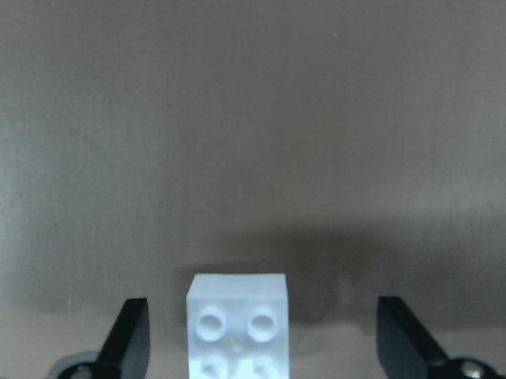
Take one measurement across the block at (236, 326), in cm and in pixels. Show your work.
Actual span ≈ 3.3 cm
Edge pixels: (187, 326), (287, 326)
Apparent span = 287 − 187 = 100 px
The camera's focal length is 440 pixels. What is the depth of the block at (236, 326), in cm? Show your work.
Depth = focal length × actual span ÷ apparent span = 440 × 3.3 ÷ 100 = 14.5 cm
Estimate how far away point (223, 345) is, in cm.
14.6
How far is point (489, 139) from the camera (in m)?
0.151
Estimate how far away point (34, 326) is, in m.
0.170
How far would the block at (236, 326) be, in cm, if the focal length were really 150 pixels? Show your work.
Depth = focal length × actual span ÷ apparent span = 150 × 3.3 ÷ 100 = 5.0 cm
